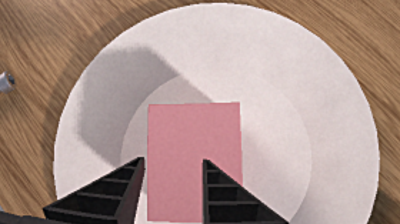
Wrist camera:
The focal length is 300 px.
Input: can u tell if the plate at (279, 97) is left or right of gripper
Output: Right.
Input: Looking down the gripper's axis, how far ahead of the tips is the plate? (Unit: inches) A rough figure will do.
Output: Roughly 4 in ahead of the tips.
Input: How far would the fingers have to move in a straight line to touch the block at (185, 154)? (Unit: inches) A rough figure will do.
Output: About 1 in straight-line.
